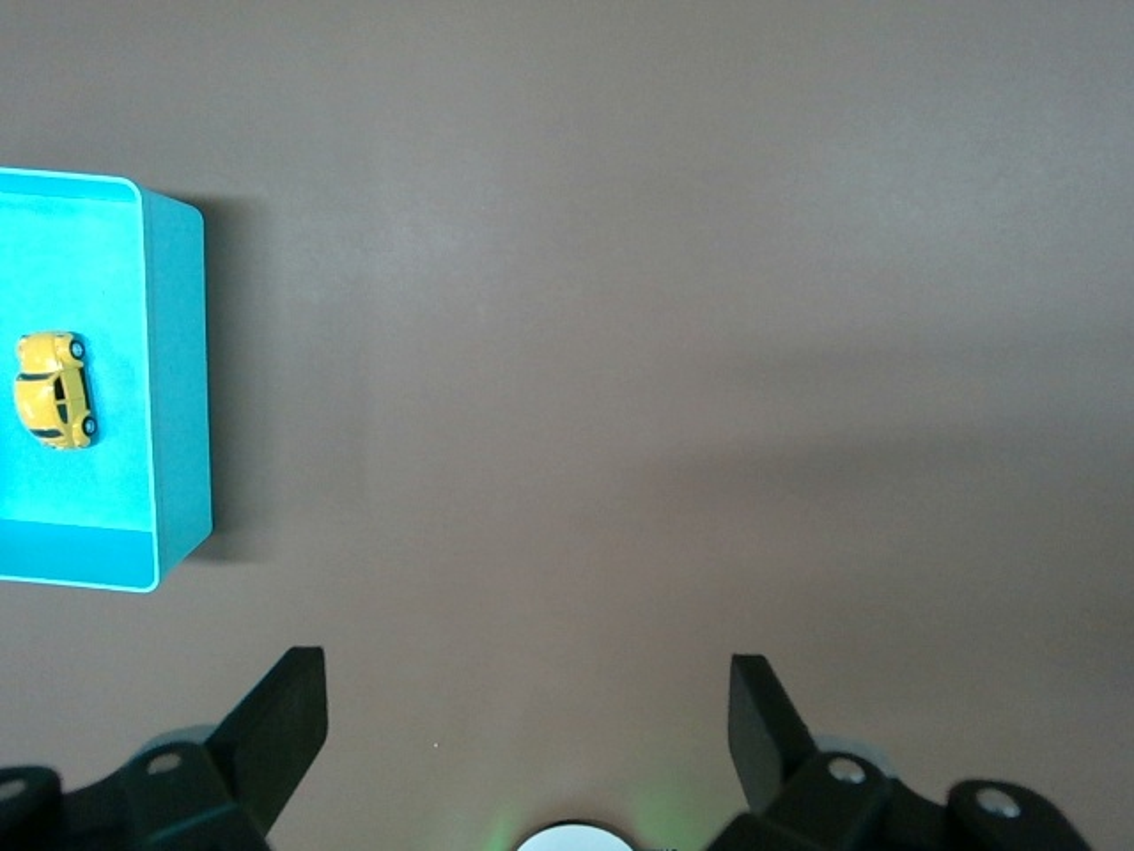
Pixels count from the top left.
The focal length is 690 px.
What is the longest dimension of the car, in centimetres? I'd guess 10.4 cm.
